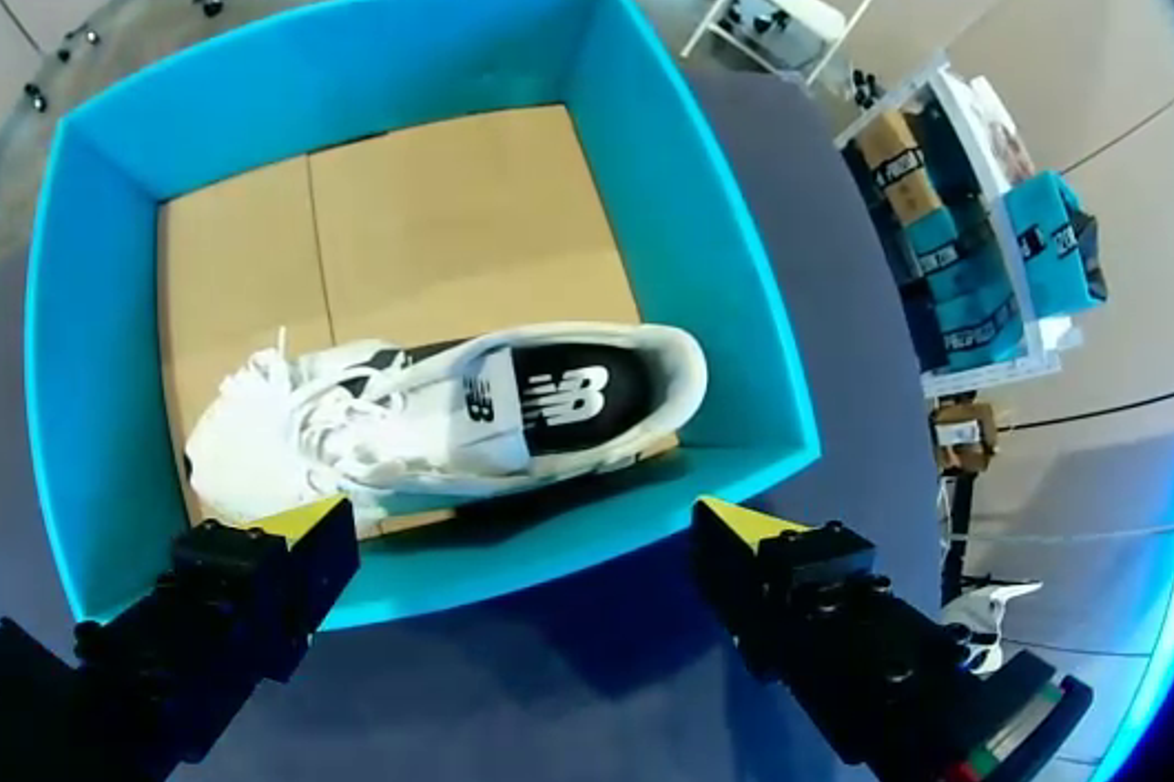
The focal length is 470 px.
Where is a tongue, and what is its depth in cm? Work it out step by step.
Pixel: (466, 415)
Edges: (454, 375), (472, 473)
Apparent size = √((472 - 454)² + (473 - 375)²) = 100 px
Physical size ≈ 4.2 cm
Distance from the camera = focal length × physical size / apparent size = 470 × 4.2 / 100 = 19.7 cm
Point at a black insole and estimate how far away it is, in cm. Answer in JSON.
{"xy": [585, 393], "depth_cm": 26.3}
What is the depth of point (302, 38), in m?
0.21
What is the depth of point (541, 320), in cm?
31.6
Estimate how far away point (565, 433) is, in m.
0.26
